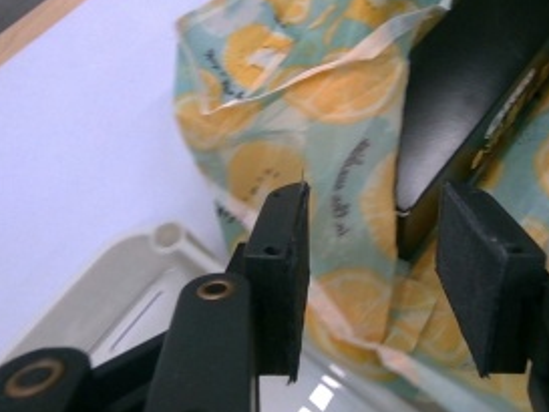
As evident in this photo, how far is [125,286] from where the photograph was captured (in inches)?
8.73

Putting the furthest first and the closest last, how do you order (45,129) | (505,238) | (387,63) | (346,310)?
1. (45,129)
2. (387,63)
3. (346,310)
4. (505,238)

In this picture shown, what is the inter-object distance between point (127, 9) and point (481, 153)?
30.3 cm

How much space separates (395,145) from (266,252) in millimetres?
107

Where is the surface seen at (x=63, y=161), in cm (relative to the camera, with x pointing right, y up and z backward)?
(-13.2, 2.8, -29.4)

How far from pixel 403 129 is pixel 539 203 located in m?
0.07

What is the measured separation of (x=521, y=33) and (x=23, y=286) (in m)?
0.28

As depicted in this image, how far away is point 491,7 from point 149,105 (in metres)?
0.21

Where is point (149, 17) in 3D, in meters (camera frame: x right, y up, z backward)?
(-0.095, 0.146, -0.346)

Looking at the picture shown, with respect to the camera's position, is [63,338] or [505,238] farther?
[63,338]

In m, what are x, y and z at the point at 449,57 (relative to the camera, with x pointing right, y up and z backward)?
(0.078, 0.067, -0.185)

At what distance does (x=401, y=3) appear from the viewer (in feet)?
0.74

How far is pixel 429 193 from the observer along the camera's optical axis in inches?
6.37

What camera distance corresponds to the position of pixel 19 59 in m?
0.36

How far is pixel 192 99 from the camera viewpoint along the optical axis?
0.21m

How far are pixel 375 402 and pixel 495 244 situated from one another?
0.409 feet

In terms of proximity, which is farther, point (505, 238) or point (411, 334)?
point (411, 334)

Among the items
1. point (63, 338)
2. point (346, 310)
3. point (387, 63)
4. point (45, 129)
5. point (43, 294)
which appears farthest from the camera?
point (45, 129)

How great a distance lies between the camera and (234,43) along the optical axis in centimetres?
24.0

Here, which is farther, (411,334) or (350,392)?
(350,392)

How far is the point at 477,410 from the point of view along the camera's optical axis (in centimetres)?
14.6

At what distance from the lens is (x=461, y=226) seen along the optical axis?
88 mm

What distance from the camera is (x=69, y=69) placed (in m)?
0.34
